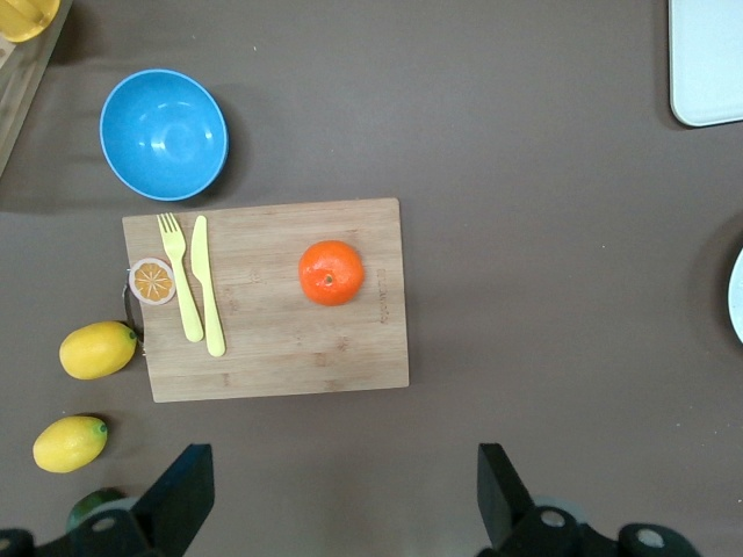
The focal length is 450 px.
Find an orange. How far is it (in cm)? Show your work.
Pixel: (331, 269)
Edge pixels: (331, 240), (331, 305)
Size in the image = 305 − 240 = 65 px
True size ≈ 7.3 cm
Distance from the camera = focal length × true size / size in the image = 450 × 7.3 / 65 = 50.5 cm
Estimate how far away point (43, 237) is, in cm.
54.8
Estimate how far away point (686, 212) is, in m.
0.55
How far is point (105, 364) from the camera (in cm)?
53.0
